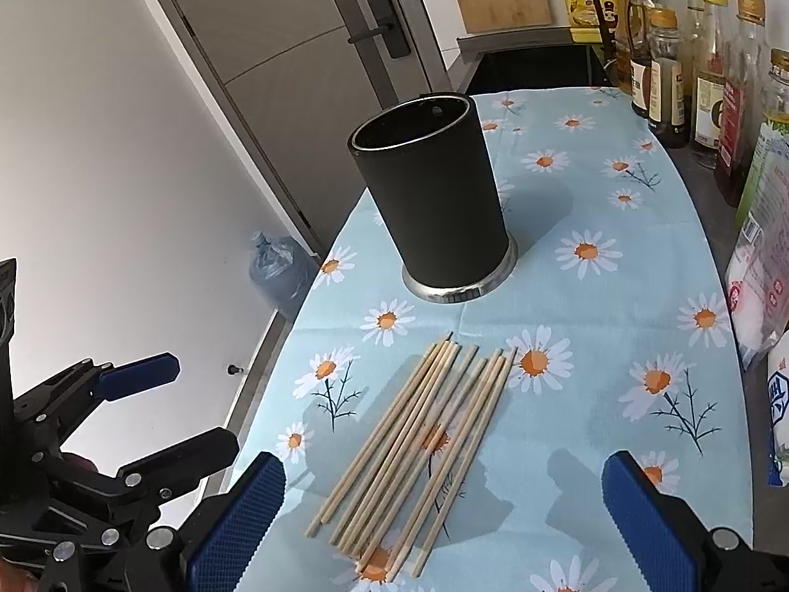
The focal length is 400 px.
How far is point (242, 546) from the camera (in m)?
0.083
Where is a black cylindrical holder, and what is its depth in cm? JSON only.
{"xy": [421, 155], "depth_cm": 25.7}
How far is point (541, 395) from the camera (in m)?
0.294
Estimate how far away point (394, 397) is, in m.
0.330
